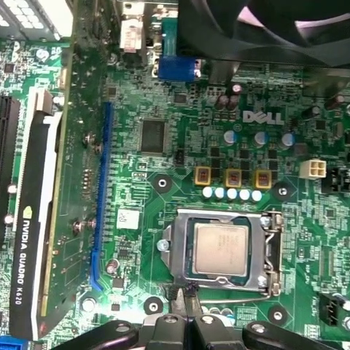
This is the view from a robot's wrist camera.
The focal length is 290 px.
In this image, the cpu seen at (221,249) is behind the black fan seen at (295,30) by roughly 1.8 inches.
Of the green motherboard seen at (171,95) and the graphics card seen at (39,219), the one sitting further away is the green motherboard.
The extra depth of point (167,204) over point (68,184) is 2.5 inches.
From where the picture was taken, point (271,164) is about 7.3 inches away.
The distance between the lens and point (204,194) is 6.8 inches.
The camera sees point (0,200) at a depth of 6.5 inches.
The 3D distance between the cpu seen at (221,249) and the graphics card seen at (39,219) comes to 4.2 inches.
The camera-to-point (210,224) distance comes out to 6.9 inches.
